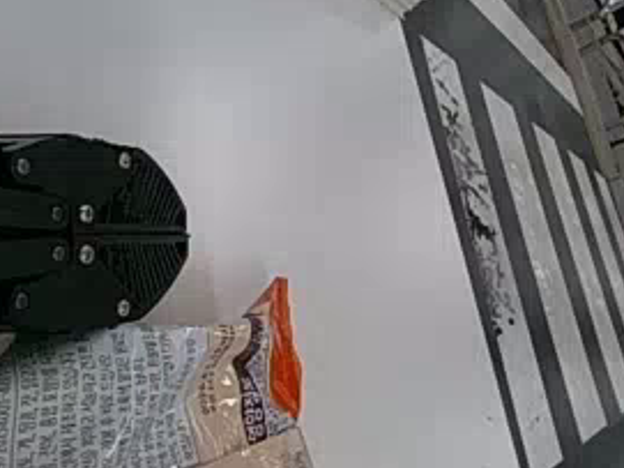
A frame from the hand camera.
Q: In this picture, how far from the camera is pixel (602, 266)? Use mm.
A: I'd estimate 4156 mm.
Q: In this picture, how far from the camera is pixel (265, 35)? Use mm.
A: I'd estimate 374 mm.
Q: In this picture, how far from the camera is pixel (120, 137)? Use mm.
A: I'd estimate 261 mm.
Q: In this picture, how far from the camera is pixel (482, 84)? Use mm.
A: I'd estimate 3262 mm.
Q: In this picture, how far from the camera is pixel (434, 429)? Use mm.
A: I'd estimate 367 mm.
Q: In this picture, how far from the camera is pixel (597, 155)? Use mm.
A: I'd estimate 5656 mm.
